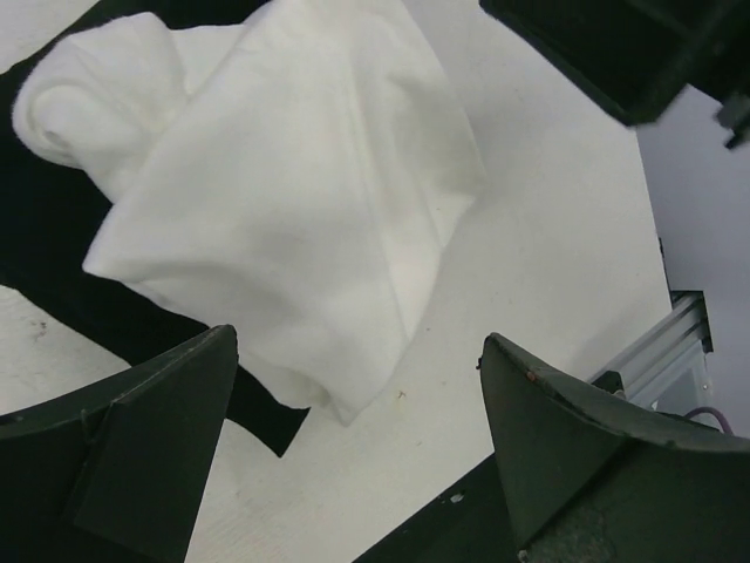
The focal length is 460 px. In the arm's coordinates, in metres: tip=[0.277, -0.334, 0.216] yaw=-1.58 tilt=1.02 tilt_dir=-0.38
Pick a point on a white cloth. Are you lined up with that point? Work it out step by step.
White cloth: pixel (285, 161)
Where the gripper would land if it went straight down: (254, 322)
Offset right in the image: about 0.015 m
Offset up in the image: about 0.091 m
Image right, in the arm's axes = (cos(yaw), sin(yaw)) = (cos(-1.58), sin(-1.58)) = (-0.009, -1.000)
Image up, in the arm's axes = (-sin(yaw), cos(yaw)) = (1.000, -0.009)
Move = offset right * image right + offset up * image up = 0.015 * (-0.009, -1.000) + 0.091 * (1.000, -0.009) = (0.091, -0.016) m
Target = tip + move = (0.277, -0.334) + (0.091, -0.016) = (0.368, -0.350) m
Distance to move = sqrt(0.091^2 + (-0.016)^2) = 0.092 m
Lined up (within 0.02 m)? 0.092 >= 0.02, so no
